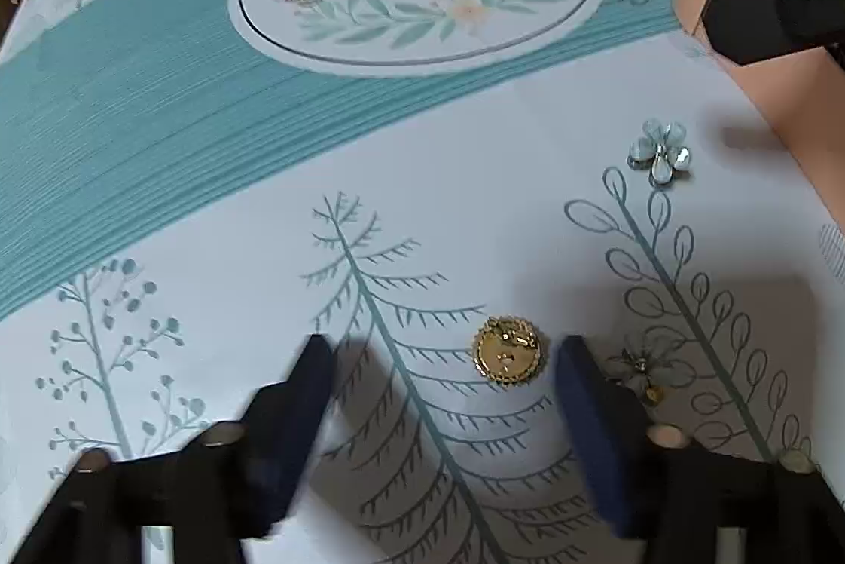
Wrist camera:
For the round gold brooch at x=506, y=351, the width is 2cm.
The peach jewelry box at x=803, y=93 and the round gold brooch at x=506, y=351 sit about 15cm from each other.
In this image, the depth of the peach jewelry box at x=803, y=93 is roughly 13cm.
